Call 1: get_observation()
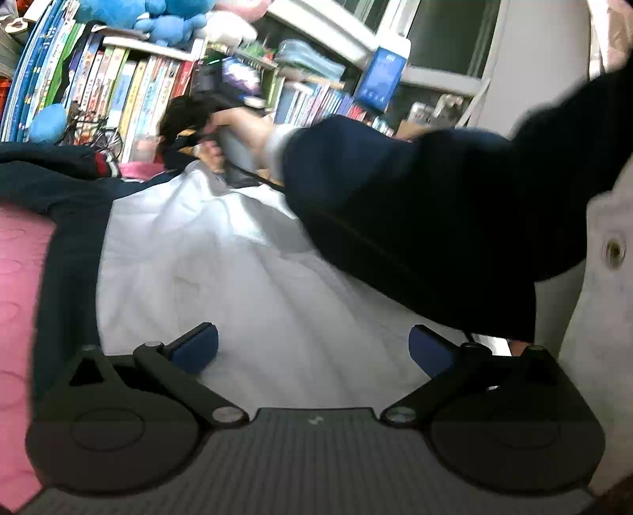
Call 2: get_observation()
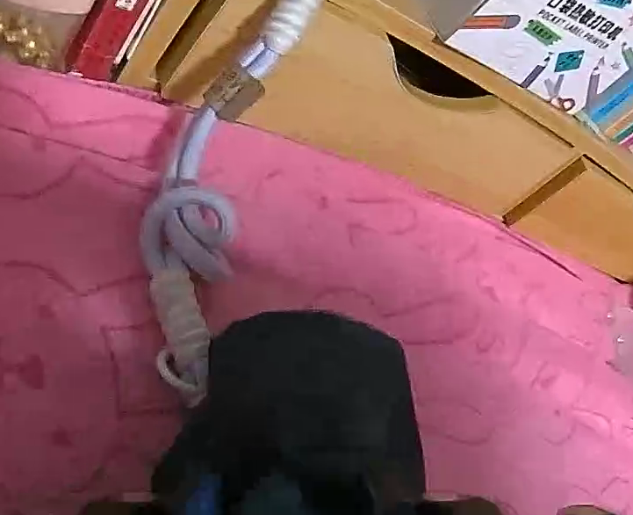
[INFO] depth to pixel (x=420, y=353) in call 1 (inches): 4.7
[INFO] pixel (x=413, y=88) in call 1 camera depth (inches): 35.2
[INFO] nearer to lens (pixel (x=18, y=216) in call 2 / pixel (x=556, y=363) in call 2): pixel (x=18, y=216) in call 2
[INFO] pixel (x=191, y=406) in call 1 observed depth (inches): 2.4
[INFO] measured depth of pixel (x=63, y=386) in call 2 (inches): 6.9
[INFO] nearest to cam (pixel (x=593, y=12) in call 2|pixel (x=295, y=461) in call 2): pixel (x=295, y=461) in call 2
